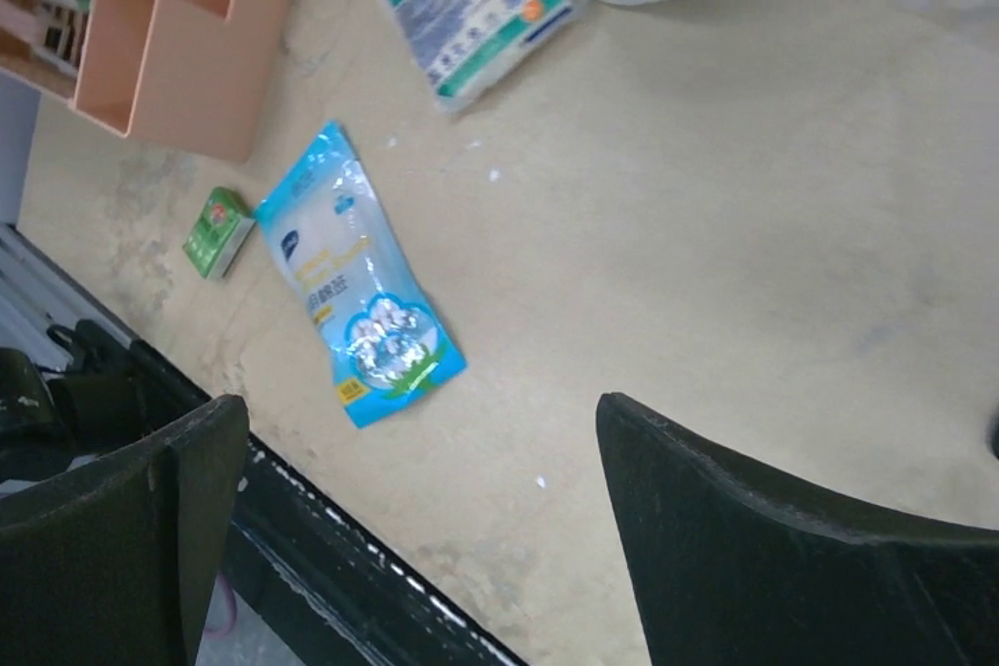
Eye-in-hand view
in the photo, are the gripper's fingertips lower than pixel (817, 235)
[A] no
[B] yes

B

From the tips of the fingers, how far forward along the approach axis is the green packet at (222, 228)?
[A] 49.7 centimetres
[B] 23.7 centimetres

B

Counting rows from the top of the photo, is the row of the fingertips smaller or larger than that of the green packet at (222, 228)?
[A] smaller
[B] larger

B

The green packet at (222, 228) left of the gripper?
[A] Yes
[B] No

A

